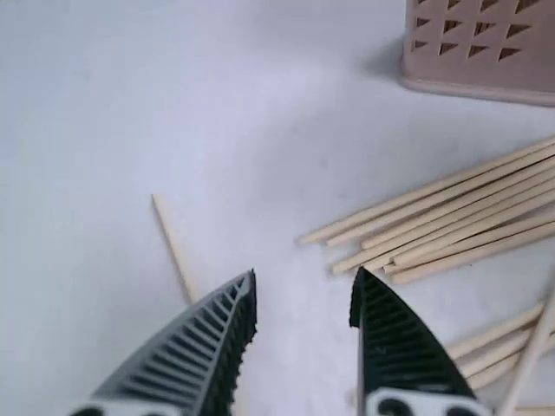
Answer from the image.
range the lone chopstick at (174, 247) to the spot at (283, 256) = 6.8 cm
the lone chopstick at (174, 247) z-depth = 24.1 cm
the spot at (118, 229) distance from viewpoint = 26.2 cm
